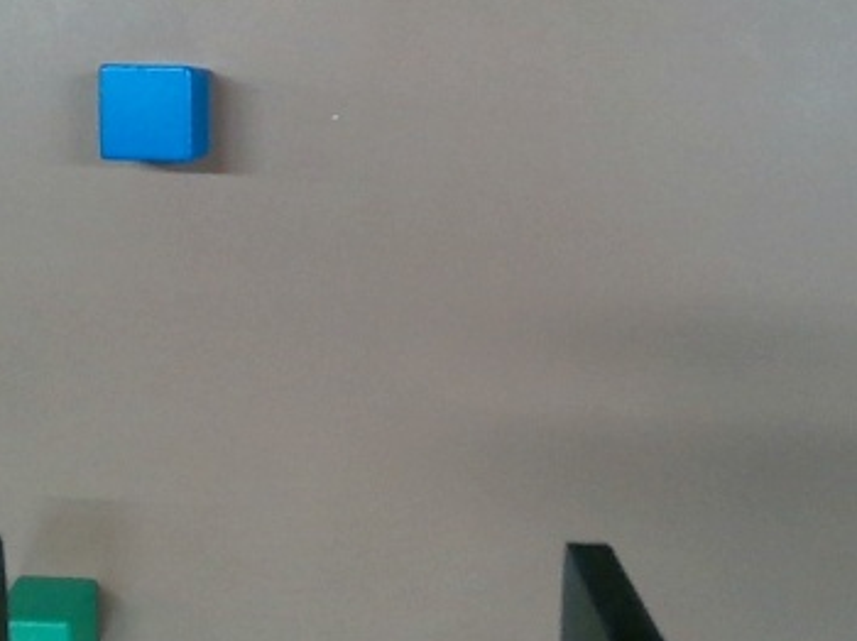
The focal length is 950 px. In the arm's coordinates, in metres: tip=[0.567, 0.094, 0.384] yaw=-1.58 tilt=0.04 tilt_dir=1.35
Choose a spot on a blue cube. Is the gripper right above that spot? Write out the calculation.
Blue cube: at (150, 101)
Spot straight below the gripper: (357, 252)
Error right in the image ≈ -0.105 m
Error up in the image ≈ 0.087 m
Image right, in the arm's axes = (cos(yaw), sin(yaw)) = (cos(-1.58), sin(-1.58)) = (-0.009, -1.000)
Image up, in the arm's axes = (-sin(yaw), cos(yaw)) = (1.000, -0.009)
Move = error right × image right + error up × image up = -0.105 × (-0.009, -1.000) + 0.087 × (1.000, -0.009) = (0.088, 0.104) m
Goal = tip + move = (0.567, 0.094) + (0.088, 0.104) = (0.655, 0.198) m
Distance to move = √(0.088² + 0.104²) = 0.136 m
Lined up (within 0.02 m)? 0.136 ≥ 0.02, so no
